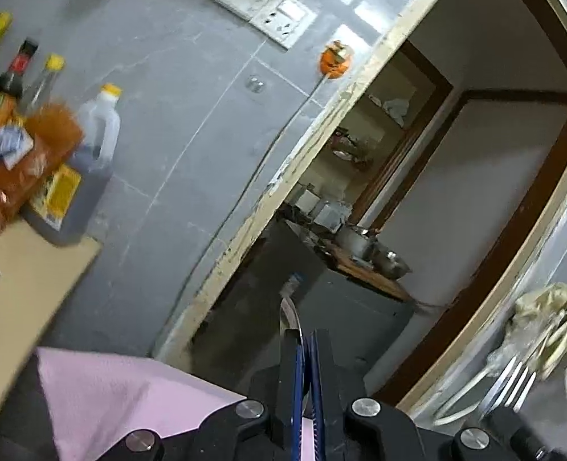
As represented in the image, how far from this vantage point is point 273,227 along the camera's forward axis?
1.569 metres

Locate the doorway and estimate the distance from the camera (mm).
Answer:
[498, 173], 1296 mm

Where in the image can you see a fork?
(515, 381)

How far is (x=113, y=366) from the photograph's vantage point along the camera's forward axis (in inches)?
13.16

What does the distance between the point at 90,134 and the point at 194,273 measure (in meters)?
0.314

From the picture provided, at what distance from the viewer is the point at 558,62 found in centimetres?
106.7

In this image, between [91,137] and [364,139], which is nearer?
[91,137]

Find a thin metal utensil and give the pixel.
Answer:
[285,314]

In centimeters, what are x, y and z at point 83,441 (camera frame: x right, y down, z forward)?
(-21.1, 21.2, 27.0)

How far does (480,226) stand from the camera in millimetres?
1253

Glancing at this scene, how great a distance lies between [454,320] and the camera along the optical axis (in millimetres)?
946

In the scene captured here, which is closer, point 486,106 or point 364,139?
point 486,106

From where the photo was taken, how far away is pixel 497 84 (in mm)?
1526

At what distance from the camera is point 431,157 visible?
1.812 m

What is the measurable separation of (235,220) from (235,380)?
81.7 centimetres

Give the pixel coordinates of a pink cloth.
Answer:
(105, 395)

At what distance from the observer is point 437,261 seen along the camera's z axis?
1367mm

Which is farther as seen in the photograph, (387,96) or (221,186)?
(387,96)

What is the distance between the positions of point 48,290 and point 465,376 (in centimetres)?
105.9

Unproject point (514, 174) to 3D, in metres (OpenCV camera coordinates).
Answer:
(0.942, -0.244, 1.205)

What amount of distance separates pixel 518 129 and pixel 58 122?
166.1cm
